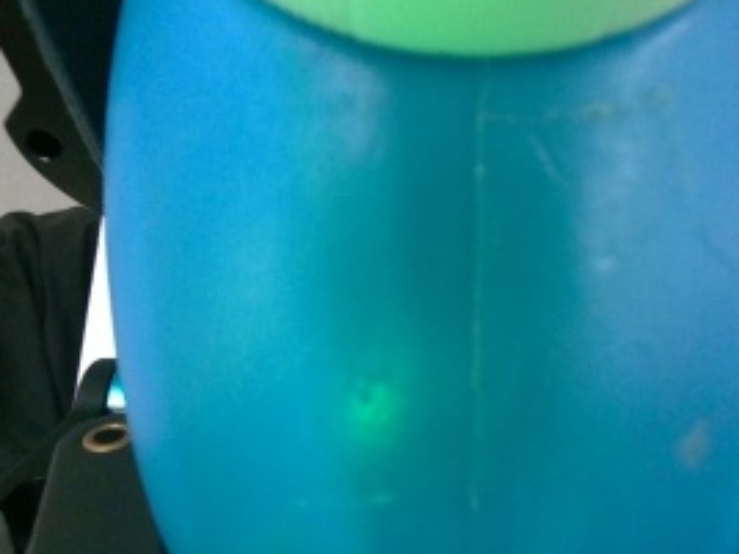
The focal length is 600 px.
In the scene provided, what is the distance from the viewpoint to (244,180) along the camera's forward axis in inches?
1.93

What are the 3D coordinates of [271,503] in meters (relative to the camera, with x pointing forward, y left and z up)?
(0.055, 0.009, -0.021)

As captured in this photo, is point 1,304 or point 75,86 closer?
point 75,86

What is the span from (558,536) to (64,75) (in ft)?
0.234

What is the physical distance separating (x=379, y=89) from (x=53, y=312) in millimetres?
390

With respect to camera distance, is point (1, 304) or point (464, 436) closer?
point (464, 436)

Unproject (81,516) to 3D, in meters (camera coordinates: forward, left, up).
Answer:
(0.065, 0.032, -0.027)

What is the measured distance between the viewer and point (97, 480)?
7.0 centimetres

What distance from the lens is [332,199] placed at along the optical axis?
0.048m

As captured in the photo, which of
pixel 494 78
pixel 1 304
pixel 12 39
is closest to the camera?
pixel 494 78

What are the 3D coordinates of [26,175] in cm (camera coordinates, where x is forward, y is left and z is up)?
(112.4, 66.0, 19.6)

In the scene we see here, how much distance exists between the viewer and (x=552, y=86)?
0.046m

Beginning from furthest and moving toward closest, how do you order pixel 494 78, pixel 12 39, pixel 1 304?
pixel 1 304 → pixel 12 39 → pixel 494 78

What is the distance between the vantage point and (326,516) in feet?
0.178

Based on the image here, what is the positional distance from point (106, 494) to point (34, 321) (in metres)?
0.353

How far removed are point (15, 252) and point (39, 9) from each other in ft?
1.283

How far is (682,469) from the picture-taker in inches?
2.20

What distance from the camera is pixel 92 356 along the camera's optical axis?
13.66 inches

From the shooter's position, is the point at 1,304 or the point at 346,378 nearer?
the point at 346,378

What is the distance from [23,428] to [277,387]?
357 millimetres

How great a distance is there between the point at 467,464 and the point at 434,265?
0.018 meters

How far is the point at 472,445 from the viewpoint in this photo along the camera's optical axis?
52 millimetres

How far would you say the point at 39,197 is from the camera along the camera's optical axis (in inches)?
43.40
